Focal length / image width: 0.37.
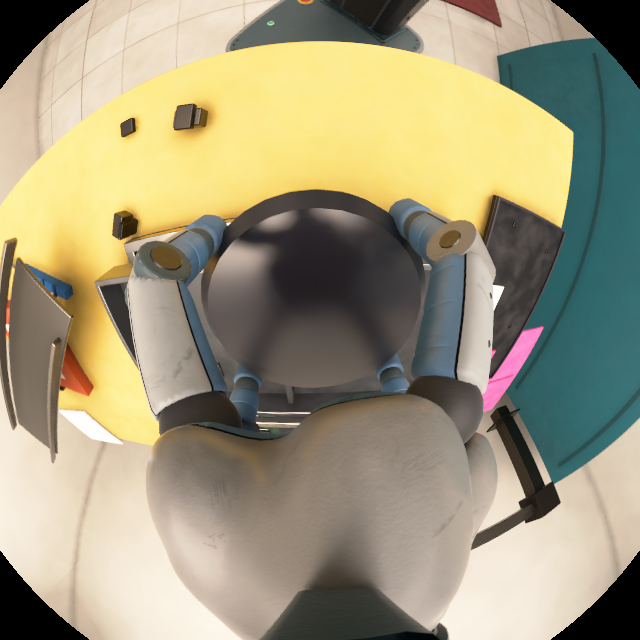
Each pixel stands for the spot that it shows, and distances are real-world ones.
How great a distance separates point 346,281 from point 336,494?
108 millimetres

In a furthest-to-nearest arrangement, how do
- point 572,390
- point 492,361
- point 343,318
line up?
point 572,390 > point 492,361 > point 343,318

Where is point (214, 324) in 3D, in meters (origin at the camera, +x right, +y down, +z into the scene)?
(-0.065, 0.003, 0.136)

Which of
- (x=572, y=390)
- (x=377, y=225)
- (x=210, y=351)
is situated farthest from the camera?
(x=572, y=390)

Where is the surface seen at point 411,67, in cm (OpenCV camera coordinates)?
(9.9, -27.3, 13.7)

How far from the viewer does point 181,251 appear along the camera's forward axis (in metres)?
0.07

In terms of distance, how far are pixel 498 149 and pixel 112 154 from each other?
0.48 m

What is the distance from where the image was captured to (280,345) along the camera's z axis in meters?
0.15

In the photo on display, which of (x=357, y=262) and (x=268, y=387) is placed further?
(x=268, y=387)

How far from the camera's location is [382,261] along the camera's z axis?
118 millimetres

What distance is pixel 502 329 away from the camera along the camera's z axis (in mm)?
356

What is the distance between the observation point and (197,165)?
0.640 feet

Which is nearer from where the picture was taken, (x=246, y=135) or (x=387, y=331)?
(x=387, y=331)

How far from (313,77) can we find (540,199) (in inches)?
14.28

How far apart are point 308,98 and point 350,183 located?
0.349ft

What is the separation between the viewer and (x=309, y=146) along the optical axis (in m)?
0.20

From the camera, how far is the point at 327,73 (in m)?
0.15

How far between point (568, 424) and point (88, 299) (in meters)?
1.49

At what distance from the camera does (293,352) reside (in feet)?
0.50

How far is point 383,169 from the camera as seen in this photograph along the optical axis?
216mm

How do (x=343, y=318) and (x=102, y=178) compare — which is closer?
(x=343, y=318)

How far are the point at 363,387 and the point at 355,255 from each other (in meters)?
0.29

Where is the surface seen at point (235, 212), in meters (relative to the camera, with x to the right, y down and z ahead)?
(-0.094, -0.119, 0.234)
